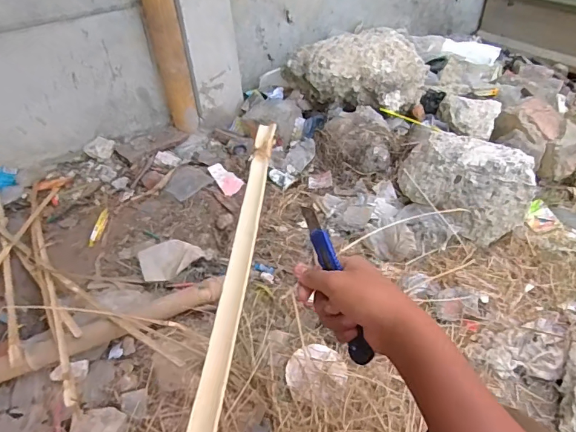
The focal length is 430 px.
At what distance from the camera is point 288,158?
1.392 m

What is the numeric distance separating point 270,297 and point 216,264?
0.530 feet

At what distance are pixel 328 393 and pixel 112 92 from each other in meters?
1.112

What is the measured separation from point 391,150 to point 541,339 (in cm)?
64.1

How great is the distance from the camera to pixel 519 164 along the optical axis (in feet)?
3.223

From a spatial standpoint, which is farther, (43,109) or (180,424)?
(43,109)

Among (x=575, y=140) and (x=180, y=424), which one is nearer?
(x=180, y=424)

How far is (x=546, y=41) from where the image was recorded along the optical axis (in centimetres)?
171.1

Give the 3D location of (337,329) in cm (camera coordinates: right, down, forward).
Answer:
(5.2, 11.5, 43.1)

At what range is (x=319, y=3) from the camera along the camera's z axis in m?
1.551

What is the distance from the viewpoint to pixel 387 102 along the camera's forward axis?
1333mm

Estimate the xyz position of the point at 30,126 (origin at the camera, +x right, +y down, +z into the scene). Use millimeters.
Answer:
(-764, -268, 1333)

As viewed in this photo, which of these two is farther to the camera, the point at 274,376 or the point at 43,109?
the point at 43,109

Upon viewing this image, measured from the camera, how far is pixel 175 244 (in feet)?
3.655

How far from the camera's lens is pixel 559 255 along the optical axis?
3.425 ft

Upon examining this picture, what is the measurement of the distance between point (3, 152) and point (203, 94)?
61.6 centimetres

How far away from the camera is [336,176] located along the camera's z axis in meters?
1.297

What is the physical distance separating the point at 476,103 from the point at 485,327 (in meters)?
0.720

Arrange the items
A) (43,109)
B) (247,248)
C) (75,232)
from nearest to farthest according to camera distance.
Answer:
(247,248) → (75,232) → (43,109)

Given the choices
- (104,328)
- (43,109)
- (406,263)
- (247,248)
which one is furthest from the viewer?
(43,109)

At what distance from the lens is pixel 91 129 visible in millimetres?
1413

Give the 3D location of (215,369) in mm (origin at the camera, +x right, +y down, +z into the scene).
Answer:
(-58, 125, 352)

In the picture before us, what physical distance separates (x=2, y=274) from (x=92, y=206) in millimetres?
297
